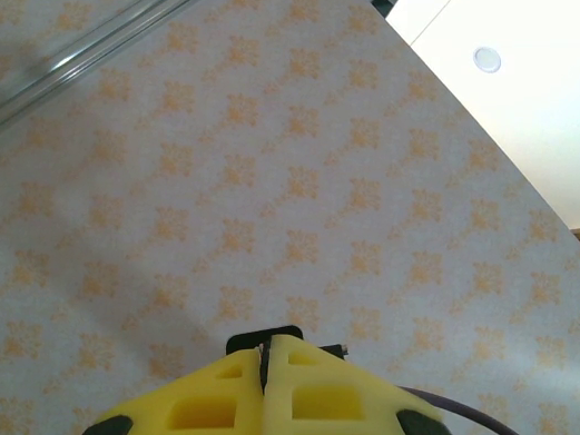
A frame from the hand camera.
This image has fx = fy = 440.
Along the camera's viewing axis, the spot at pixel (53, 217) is 57.7 centimetres out.
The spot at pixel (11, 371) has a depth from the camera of 54.6 centimetres.
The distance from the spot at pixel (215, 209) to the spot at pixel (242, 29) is 28.2 centimetres.
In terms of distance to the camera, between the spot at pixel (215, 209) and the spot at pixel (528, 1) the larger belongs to the spot at pixel (528, 1).
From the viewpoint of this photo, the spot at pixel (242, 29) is 65.7 centimetres away.
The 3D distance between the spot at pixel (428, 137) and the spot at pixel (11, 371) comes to 67.1 centimetres.
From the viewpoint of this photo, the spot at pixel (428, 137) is 68.4 centimetres away.
